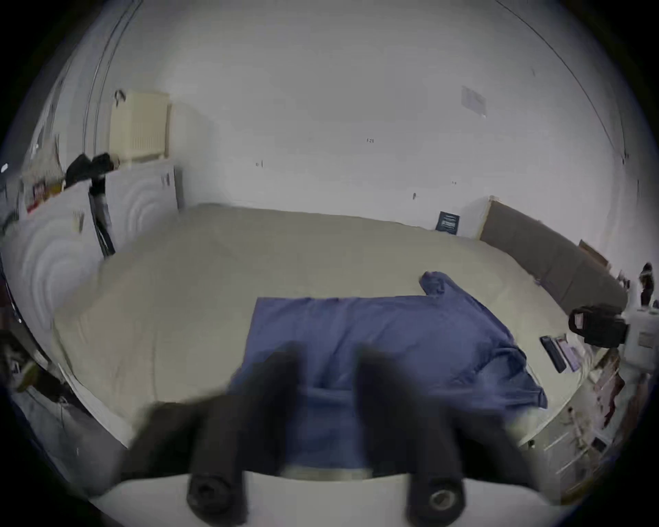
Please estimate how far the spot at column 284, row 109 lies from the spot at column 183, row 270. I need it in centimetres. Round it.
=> 101
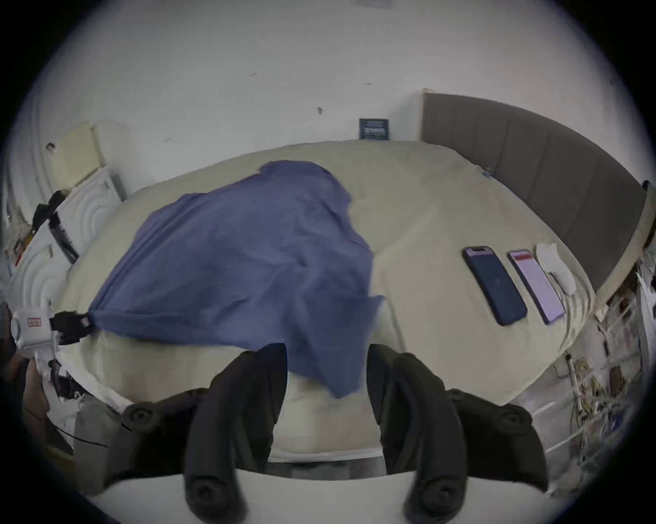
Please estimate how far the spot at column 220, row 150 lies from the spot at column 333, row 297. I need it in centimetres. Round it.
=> 119
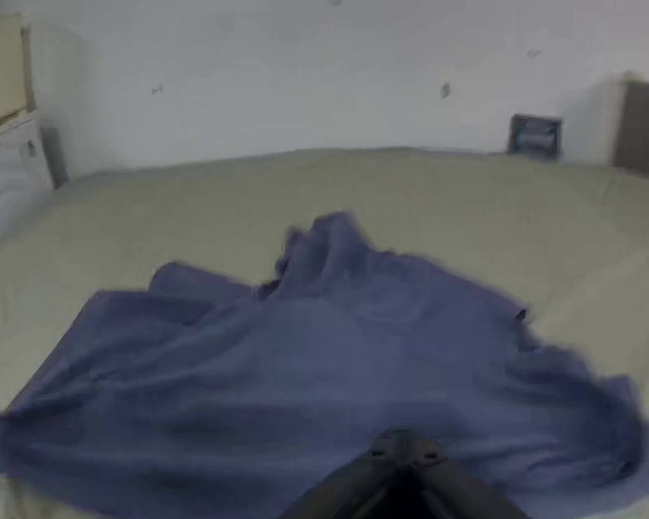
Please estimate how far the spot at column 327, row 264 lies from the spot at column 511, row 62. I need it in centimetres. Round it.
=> 94
